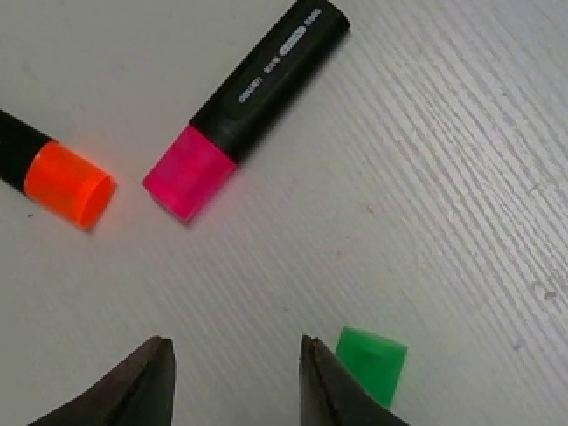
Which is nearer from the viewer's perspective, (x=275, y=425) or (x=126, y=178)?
(x=275, y=425)

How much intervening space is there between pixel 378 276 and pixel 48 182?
145mm

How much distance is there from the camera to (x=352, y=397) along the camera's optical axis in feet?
0.350

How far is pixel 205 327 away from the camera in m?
0.285

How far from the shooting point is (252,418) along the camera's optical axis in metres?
0.275

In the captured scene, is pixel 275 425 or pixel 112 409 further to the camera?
pixel 275 425

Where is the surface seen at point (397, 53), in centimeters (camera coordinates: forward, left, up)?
(28.4, -4.6, 6.4)

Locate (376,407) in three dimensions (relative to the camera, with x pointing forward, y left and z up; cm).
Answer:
(10.3, -1.4, -3.0)

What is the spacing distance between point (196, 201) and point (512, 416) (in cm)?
15.0

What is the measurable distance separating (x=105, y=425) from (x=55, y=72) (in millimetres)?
257

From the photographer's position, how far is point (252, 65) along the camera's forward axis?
28.3cm

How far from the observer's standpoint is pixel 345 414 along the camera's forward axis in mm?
98

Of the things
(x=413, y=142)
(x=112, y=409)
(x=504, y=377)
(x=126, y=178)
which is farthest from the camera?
(x=126, y=178)

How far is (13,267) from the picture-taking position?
308 mm

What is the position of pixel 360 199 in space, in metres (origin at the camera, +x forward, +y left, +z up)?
(0.279, -0.031, 0.005)

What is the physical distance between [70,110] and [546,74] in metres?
0.202

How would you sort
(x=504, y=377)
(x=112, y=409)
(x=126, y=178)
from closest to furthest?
(x=112, y=409), (x=504, y=377), (x=126, y=178)

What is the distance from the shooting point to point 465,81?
0.277 metres

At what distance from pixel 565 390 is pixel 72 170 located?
8.48 inches

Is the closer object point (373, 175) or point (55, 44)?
point (373, 175)

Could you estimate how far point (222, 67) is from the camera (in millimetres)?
300

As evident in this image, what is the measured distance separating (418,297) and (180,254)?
0.101 metres

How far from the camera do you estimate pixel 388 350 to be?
25.6 centimetres
